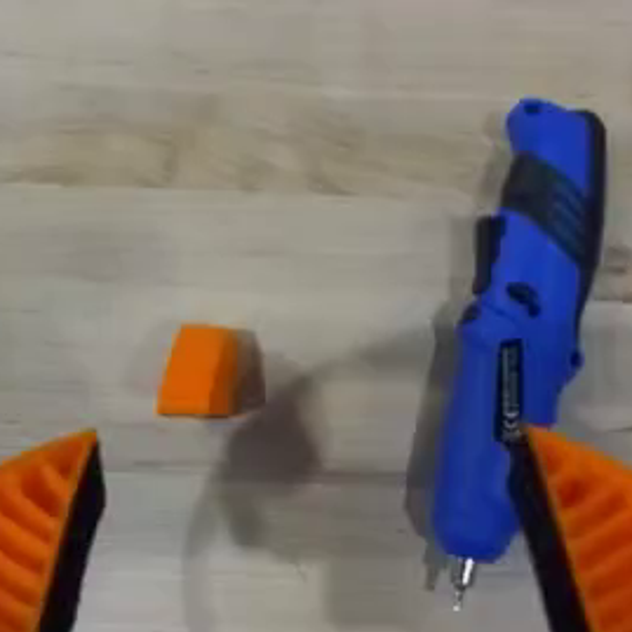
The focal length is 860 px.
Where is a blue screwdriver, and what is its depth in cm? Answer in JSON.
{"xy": [543, 233], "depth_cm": 37.0}
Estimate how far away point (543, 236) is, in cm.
37.0
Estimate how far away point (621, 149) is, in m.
0.406
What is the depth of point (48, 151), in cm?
41.5
